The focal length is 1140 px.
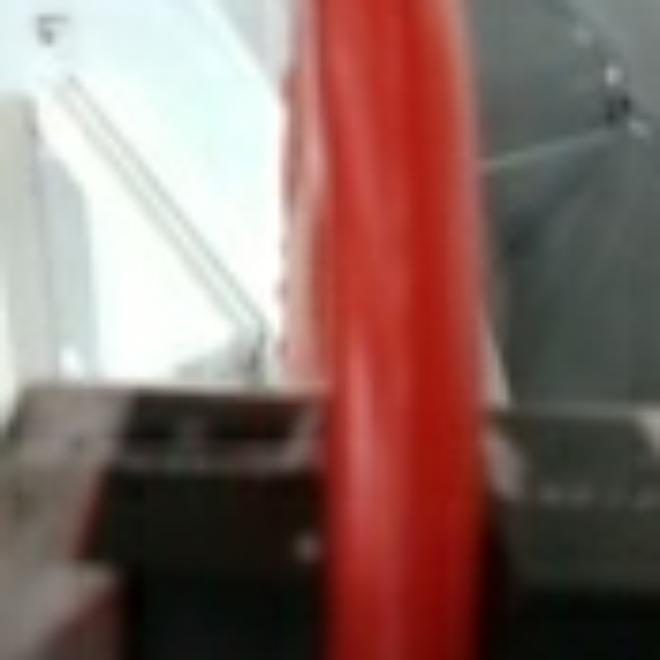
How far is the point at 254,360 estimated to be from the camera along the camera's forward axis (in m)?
0.21

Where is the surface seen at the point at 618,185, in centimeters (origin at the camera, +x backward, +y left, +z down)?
(-24.8, -6.2, -3.1)

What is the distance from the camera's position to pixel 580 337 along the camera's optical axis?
0.26 m

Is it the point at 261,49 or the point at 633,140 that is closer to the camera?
the point at 261,49

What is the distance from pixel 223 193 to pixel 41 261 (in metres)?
0.07

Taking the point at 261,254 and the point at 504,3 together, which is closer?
the point at 261,254

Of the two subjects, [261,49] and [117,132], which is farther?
[117,132]

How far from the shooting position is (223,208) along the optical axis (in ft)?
0.70

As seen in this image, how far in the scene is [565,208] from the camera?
0.847 feet

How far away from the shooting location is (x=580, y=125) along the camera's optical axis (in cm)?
24.1

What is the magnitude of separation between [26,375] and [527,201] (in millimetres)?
120

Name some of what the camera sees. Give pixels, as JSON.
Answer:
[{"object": "tomato disc", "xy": [383, 307]}]

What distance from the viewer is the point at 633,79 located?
24.0 cm

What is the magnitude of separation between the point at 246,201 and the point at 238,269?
0.01 m

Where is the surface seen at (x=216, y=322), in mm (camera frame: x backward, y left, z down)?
(-210, 21, -1)

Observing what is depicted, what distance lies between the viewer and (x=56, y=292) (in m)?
0.27

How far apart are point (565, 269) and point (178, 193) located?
0.303 ft

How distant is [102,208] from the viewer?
0.765 ft
